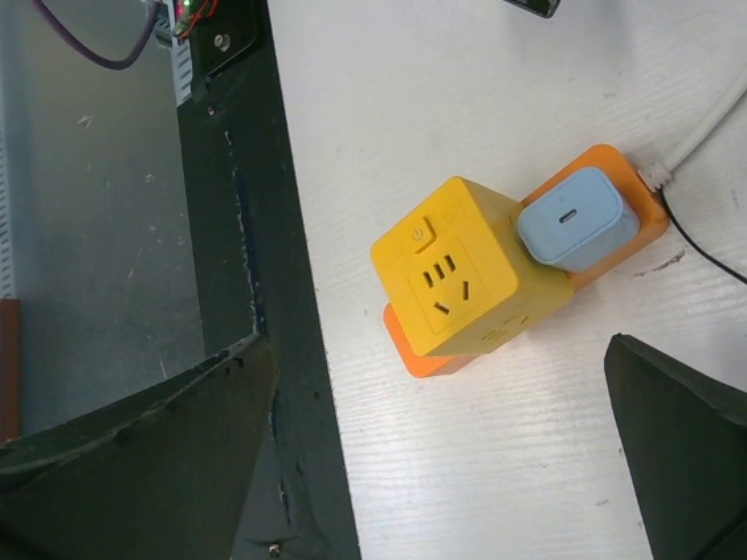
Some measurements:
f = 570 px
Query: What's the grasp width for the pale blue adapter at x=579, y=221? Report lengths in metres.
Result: 0.042m.
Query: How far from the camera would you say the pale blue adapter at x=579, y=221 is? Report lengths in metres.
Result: 0.230m.
